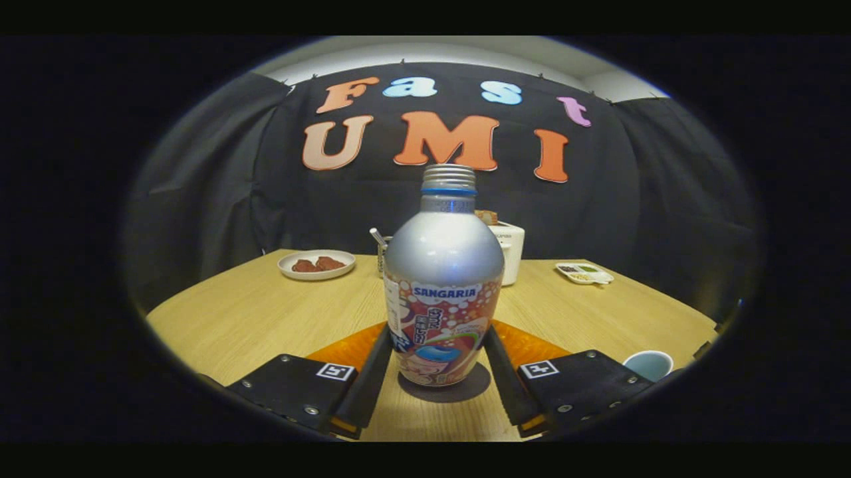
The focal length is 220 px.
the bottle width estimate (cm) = 5.9
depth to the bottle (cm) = 9.3
